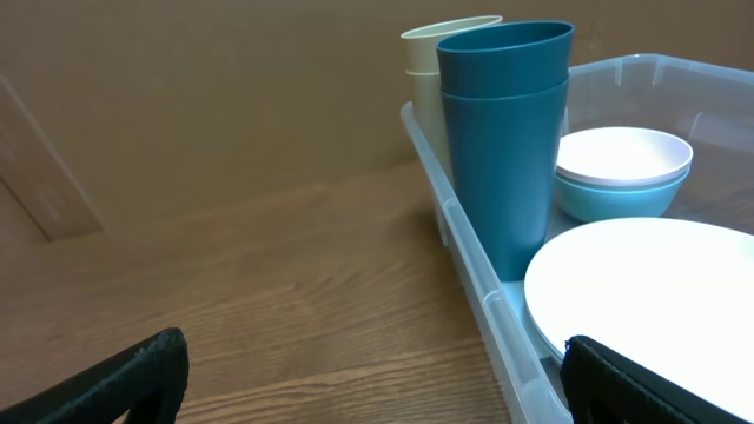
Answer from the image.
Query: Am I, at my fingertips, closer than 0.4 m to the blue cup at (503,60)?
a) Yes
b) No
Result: a
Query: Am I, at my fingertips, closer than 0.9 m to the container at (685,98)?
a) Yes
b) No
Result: a
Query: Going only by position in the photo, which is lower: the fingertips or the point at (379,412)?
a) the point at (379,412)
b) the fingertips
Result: a
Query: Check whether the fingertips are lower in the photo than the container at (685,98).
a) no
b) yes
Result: b
